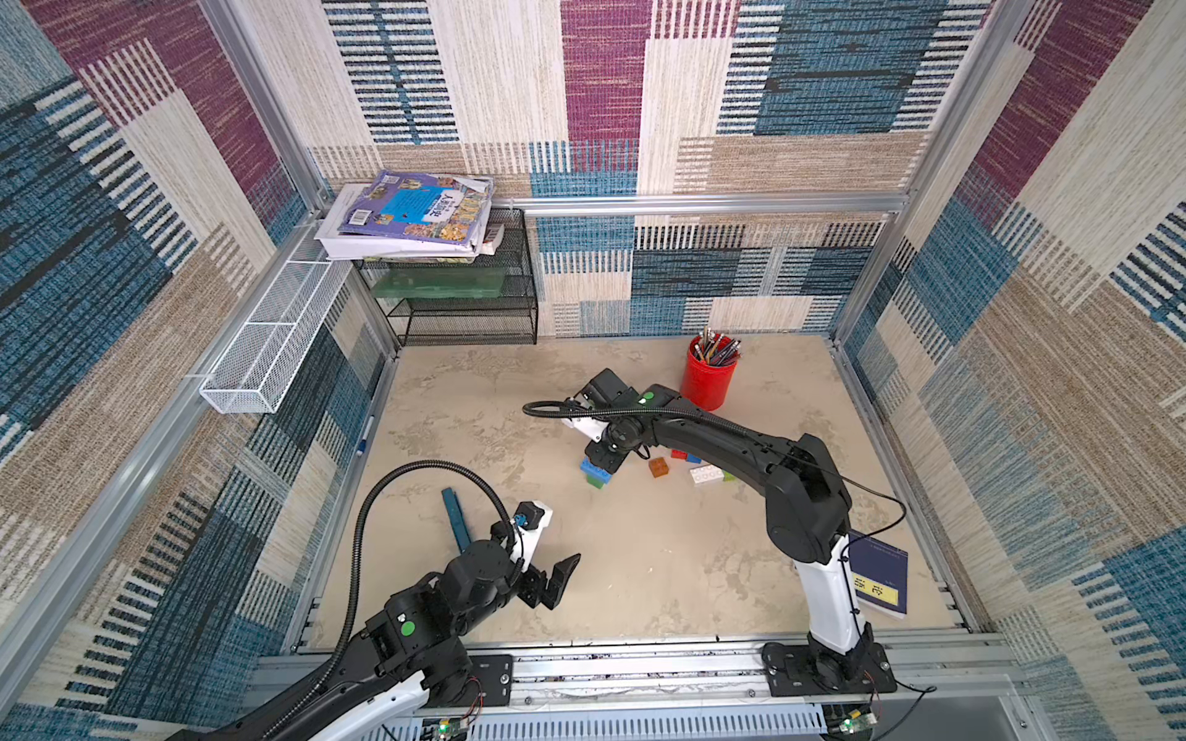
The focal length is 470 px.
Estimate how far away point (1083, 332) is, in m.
0.639
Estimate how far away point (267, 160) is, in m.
0.824
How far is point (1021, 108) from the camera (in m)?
0.726
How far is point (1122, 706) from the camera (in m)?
0.609
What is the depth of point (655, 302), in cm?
119.2
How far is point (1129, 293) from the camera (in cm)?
58.2
